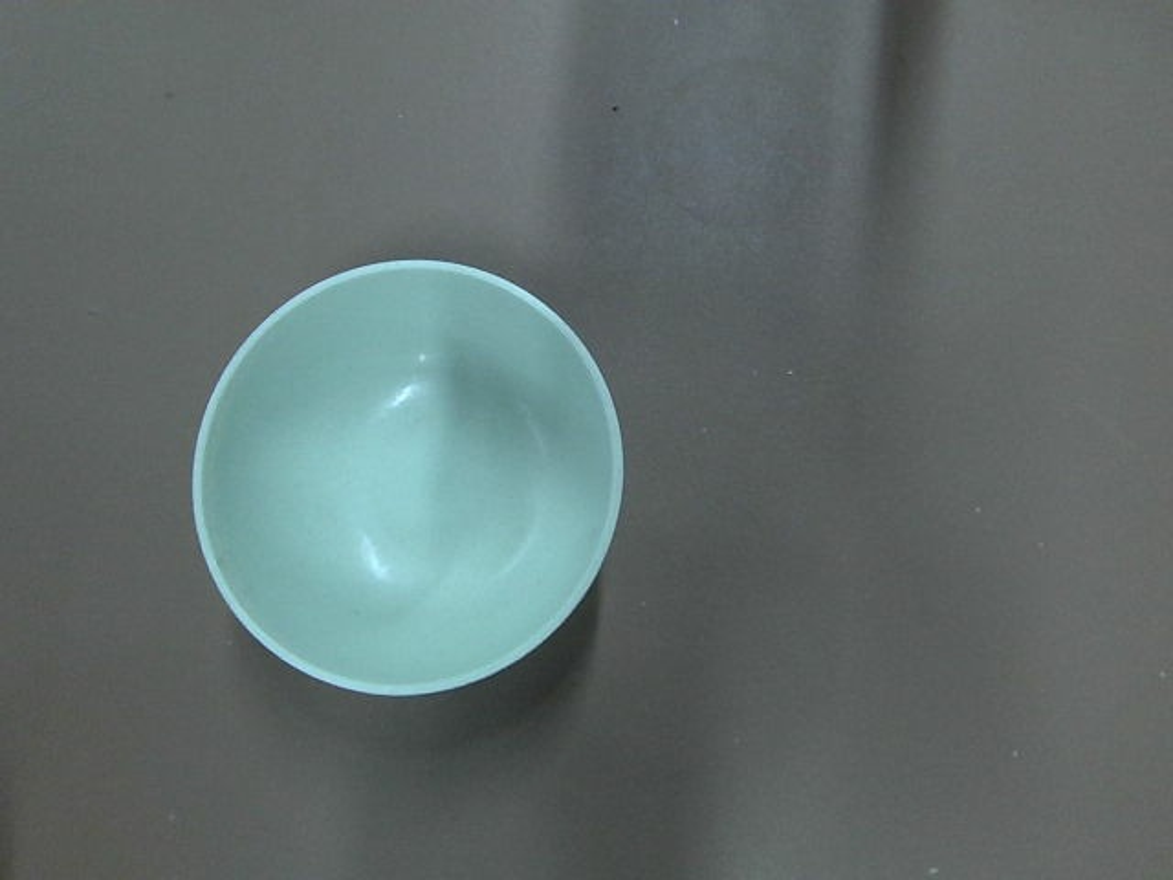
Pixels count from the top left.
Quick one: is the bowl at column 409, row 468 under 29 cm wide? Return a boolean. True
